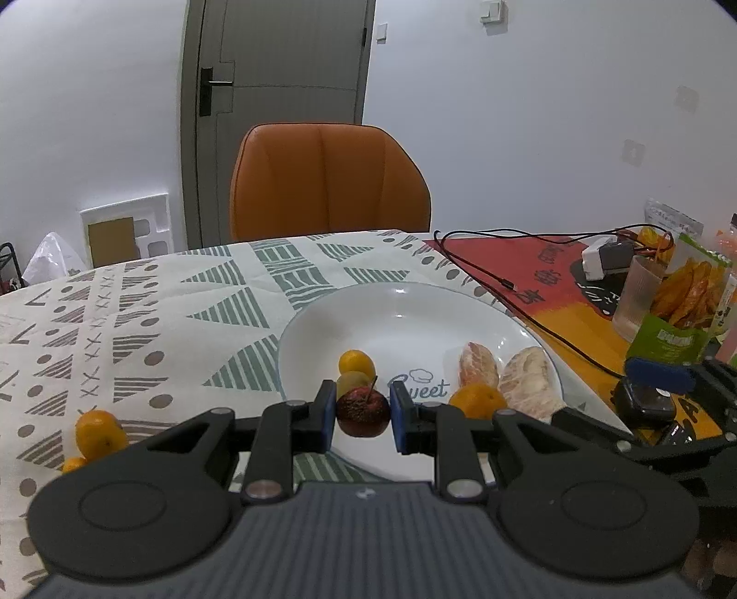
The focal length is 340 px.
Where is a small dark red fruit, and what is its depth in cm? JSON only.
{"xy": [362, 413], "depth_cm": 12.3}
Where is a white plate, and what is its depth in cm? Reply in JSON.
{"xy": [413, 329], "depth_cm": 30.5}
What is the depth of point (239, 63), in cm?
116.8
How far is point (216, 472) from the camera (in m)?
0.071
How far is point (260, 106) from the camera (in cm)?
132.8
